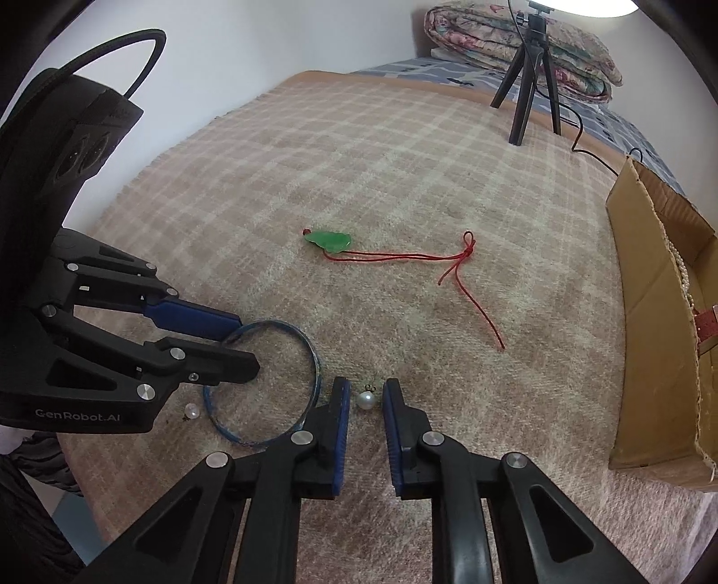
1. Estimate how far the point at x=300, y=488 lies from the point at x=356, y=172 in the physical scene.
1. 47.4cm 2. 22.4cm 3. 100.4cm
2.
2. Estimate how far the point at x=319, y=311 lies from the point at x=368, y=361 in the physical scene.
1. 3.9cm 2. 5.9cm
1.
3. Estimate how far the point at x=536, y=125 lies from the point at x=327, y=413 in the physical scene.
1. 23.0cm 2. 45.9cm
2.
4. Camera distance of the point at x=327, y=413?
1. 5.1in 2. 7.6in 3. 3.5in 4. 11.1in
3.
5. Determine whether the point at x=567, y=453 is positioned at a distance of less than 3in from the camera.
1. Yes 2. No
2.
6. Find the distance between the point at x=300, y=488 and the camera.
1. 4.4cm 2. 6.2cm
2.
